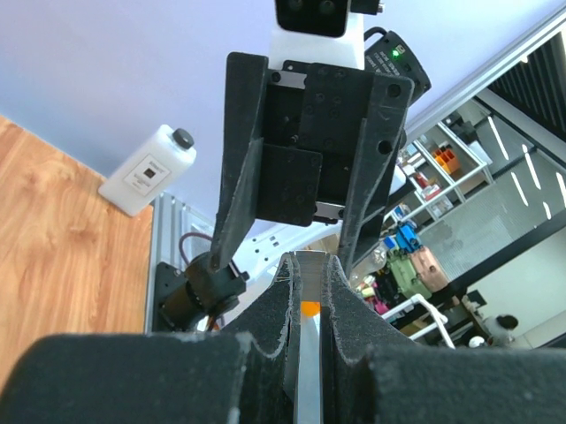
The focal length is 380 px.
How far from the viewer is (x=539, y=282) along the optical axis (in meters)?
3.60

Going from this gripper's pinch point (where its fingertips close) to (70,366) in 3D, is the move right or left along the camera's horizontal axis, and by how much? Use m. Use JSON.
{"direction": "left", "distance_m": 0.029}

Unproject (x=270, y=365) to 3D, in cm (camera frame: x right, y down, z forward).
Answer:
(-0.1, 1.7, 4.2)

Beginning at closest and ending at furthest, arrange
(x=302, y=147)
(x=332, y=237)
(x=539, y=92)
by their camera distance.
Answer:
1. (x=302, y=147)
2. (x=332, y=237)
3. (x=539, y=92)

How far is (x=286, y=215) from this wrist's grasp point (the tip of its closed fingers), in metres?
0.10

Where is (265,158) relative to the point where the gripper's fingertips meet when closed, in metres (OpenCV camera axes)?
(-0.021, -0.052, 0.088)

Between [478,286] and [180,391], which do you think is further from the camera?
[478,286]

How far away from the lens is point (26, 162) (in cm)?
59.7

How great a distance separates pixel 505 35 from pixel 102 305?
87.9cm

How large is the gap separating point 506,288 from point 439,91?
365.9 cm

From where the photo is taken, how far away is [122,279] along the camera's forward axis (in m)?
0.60

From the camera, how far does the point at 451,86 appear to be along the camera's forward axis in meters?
0.80

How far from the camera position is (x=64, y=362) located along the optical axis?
0.03 m

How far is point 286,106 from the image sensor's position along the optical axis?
236mm

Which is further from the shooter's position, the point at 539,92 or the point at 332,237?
the point at 539,92

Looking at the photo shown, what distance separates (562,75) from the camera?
3.37 meters

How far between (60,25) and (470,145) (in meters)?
4.69

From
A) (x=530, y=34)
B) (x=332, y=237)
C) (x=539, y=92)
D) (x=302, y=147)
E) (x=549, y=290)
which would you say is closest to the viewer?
(x=302, y=147)

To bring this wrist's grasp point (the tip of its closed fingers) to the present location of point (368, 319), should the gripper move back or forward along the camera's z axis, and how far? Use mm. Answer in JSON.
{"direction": "back", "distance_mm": 67}

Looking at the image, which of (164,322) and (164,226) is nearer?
(164,322)

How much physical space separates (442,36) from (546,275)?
3826mm

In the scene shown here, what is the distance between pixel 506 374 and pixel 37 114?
80.1 centimetres

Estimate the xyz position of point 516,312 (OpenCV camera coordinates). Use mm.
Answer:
(2317, 999, 3590)

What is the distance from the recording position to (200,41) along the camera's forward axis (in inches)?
25.80

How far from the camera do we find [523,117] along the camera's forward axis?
4.27m

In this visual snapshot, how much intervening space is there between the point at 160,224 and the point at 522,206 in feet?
14.03

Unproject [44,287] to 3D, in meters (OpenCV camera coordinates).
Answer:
(-0.292, 0.093, 0.491)
